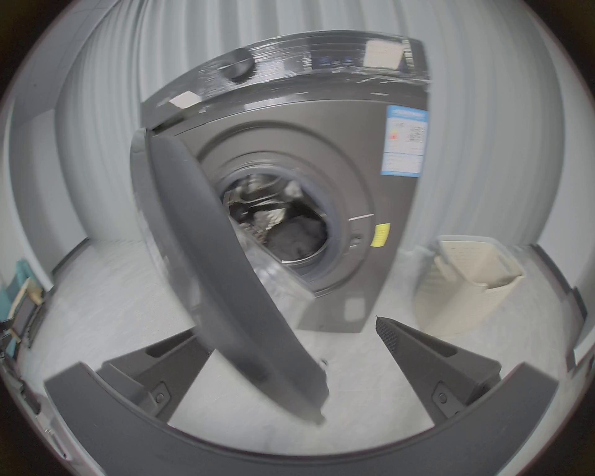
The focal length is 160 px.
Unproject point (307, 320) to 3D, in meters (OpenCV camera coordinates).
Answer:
(0.035, 0.299, 0.544)

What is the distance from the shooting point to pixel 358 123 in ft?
0.660

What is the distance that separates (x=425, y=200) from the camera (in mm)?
747

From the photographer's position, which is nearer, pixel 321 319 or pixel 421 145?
pixel 421 145

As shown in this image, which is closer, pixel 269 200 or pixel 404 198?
pixel 404 198

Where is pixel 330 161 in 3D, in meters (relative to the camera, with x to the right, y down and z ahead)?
(0.053, -0.127, 0.249)

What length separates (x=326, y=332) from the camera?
1.935ft

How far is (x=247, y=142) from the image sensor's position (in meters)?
0.252

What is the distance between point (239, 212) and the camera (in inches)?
26.01

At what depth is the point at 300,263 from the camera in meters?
0.476

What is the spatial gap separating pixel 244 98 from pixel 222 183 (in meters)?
0.166

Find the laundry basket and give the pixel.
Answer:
(470, 279)

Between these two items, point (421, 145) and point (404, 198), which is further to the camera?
point (404, 198)

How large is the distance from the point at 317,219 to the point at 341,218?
0.726 feet

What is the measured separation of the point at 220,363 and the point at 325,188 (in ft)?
2.341

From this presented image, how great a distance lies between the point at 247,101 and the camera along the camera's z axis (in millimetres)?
201

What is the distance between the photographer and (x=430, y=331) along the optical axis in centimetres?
47.0

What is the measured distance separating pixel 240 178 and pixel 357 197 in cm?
22.0
